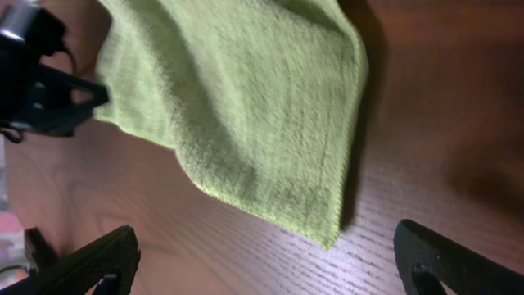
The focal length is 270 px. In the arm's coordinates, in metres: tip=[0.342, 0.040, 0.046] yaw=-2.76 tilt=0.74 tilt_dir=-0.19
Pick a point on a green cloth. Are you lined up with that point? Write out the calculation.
Green cloth: at (232, 74)
Going straight down, the gripper lands at: (323, 209)
Offset right in the image ≈ -0.061 m
Offset up in the image ≈ 0.076 m
Image right, in the arm's axes = (cos(yaw), sin(yaw)) = (cos(-2.76), sin(-2.76)) = (-0.928, -0.372)
Image up, in the arm's axes = (-sin(yaw), cos(yaw)) = (0.372, -0.928)
Move = offset right × image right + offset up × image up = -0.061 × (-0.928, -0.372) + 0.076 × (0.372, -0.928) = (0.085, -0.048) m
New position = tip + move = (0.342, 0.040) + (0.085, -0.048) = (0.427, -0.008) m
Distance to move = √(0.085² + (-0.048)²) = 0.098 m
Lined up (within 0.02 m)? 0.098 ≥ 0.02, so no
